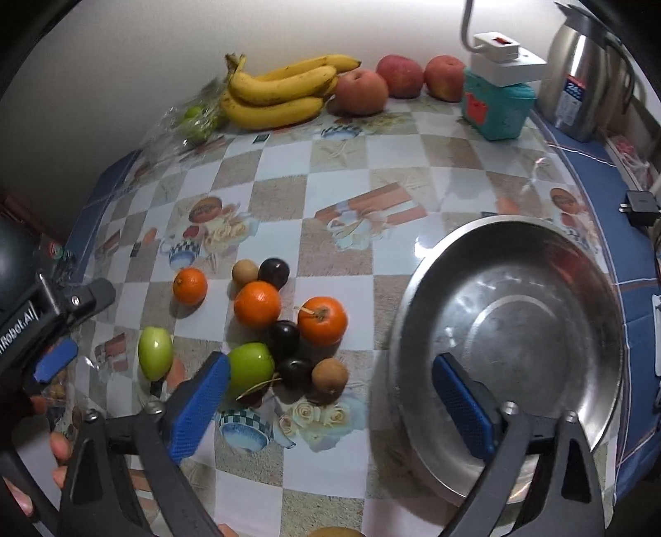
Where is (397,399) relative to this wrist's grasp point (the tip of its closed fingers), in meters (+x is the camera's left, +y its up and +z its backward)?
(-0.041, -0.034, -0.011)

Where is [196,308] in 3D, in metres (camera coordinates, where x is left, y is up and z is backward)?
(0.134, -0.024, -0.231)

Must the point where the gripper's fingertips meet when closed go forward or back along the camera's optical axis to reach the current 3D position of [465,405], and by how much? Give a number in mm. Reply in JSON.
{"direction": "back", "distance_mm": 54}

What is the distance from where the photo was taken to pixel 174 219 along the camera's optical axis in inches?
11.33

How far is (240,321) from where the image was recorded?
187 millimetres

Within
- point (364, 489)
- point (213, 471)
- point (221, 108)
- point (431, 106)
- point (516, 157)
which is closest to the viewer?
point (364, 489)

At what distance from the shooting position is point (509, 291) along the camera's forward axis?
7.00 inches

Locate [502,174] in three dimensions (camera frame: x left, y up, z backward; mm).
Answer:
(-197, 125, -218)

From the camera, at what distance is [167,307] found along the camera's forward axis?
0.786ft

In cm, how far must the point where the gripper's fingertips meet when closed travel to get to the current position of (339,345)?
6.5

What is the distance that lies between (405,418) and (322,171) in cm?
24.7

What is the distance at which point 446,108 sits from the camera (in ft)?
0.906

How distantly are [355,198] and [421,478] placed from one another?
242mm

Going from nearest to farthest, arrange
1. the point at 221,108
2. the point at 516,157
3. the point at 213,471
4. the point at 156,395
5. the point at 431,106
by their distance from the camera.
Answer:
the point at 213,471
the point at 156,395
the point at 516,157
the point at 431,106
the point at 221,108

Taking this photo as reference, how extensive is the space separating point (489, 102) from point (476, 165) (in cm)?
8.9

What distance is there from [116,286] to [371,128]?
41.6cm

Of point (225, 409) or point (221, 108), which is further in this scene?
point (221, 108)

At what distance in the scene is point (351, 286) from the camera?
0.209m

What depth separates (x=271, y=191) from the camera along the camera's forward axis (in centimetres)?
26.4

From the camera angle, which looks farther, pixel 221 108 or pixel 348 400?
pixel 221 108

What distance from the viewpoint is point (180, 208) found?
0.292m

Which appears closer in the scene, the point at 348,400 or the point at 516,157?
the point at 348,400

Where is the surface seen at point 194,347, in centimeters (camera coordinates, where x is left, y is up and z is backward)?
(13.0, -6.1, -21.6)

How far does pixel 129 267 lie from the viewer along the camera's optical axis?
0.920ft

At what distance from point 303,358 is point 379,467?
105mm

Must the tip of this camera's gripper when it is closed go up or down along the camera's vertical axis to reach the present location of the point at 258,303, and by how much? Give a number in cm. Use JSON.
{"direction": "up", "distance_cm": 2.2}

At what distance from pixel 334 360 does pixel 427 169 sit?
21.2cm
